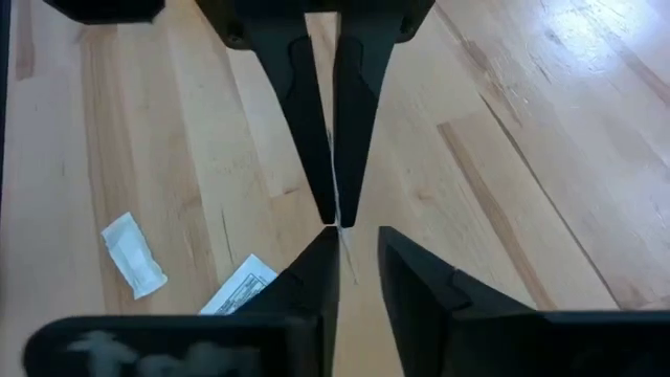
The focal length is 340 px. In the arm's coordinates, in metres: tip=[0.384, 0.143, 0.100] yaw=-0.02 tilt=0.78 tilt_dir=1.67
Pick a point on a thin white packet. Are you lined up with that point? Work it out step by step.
Thin white packet: pixel (335, 199)
Where the gripper would land if lowered straight down: (372, 290)
Error right in the picture ≈ -0.009 m
Error up in the picture ≈ 0.011 m
Picture right, in the arm's axes = (cos(yaw), sin(yaw)) = (cos(-0.02), sin(-0.02)) = (1.000, -0.020)
Picture up, in the arm's axes = (-sin(yaw), cos(yaw)) = (0.020, 1.000)
Move = error right × picture right + error up × picture up = -0.009 × (1.000, -0.020) + 0.011 × (0.020, 1.000) = (-0.009, 0.011) m
Target = tip + move = (0.384, 0.143) + (-0.009, 0.011) = (0.375, 0.154) m
Length of the move = √((-0.009)² + 0.011²) = 0.014 m
Lined up (within 0.02 m)? 0.014 < 0.02, so yes
